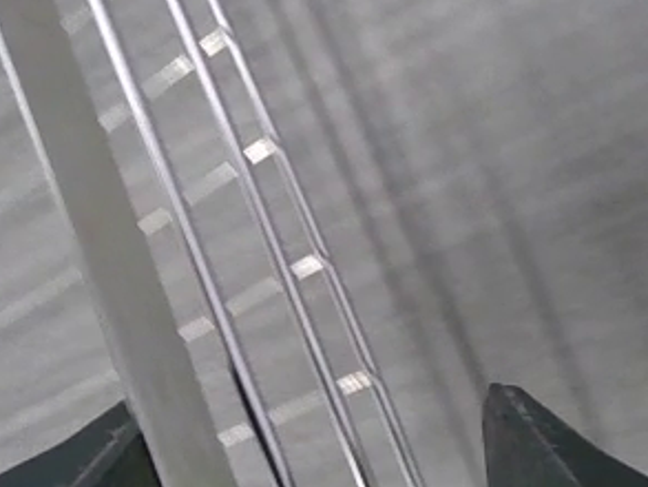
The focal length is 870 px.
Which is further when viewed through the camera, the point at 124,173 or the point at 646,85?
the point at 124,173

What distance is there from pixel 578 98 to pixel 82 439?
0.433ft

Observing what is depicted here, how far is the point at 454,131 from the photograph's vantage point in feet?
0.683

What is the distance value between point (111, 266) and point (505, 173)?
11.5cm

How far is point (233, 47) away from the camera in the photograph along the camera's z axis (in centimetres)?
23.4

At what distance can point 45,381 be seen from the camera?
286 mm

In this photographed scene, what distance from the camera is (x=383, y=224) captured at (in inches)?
8.61

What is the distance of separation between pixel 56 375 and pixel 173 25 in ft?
0.388

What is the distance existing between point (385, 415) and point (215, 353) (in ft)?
0.198

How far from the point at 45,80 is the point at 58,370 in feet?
0.605

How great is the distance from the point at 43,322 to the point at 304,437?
105mm

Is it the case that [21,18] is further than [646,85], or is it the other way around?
[646,85]

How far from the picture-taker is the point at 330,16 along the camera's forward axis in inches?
8.86

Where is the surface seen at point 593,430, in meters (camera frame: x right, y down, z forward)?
(0.061, 0.042, 0.192)

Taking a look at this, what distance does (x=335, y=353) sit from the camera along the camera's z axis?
0.227 metres

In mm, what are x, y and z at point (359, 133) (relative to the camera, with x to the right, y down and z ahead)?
(9, -27, 222)

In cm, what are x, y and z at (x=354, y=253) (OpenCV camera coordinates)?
(0.8, 0.3, 22.3)

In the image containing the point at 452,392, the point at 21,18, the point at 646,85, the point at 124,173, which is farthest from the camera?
the point at 124,173

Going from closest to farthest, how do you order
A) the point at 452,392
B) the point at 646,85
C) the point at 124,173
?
the point at 646,85 → the point at 452,392 → the point at 124,173

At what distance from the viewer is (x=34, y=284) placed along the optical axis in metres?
0.287

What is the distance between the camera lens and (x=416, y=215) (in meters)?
0.214

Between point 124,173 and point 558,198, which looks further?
point 124,173

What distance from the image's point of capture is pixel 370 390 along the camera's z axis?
21.8cm
